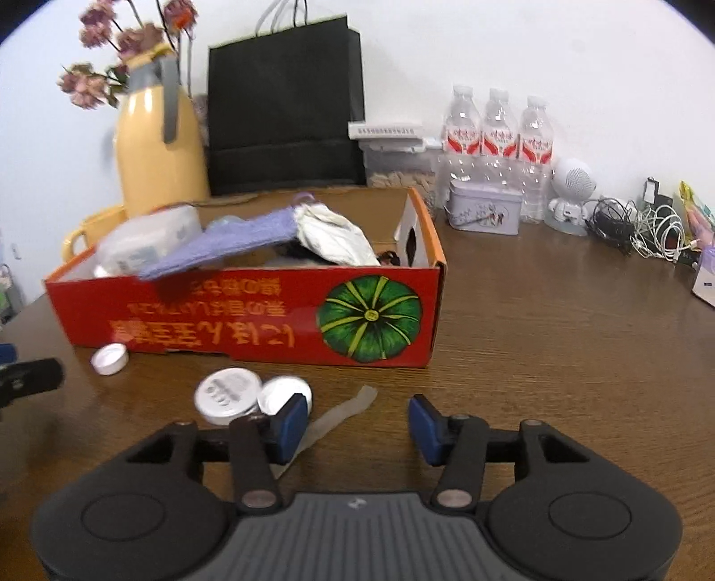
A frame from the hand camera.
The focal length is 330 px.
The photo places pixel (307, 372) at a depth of 20.7 centimeters.
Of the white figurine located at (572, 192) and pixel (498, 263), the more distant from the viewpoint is the white figurine located at (572, 192).
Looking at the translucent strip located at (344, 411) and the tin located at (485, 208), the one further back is the tin.
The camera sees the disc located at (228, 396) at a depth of 17.7 centimeters.
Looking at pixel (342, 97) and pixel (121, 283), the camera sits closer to pixel (121, 283).
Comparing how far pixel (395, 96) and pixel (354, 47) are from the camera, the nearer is pixel (354, 47).
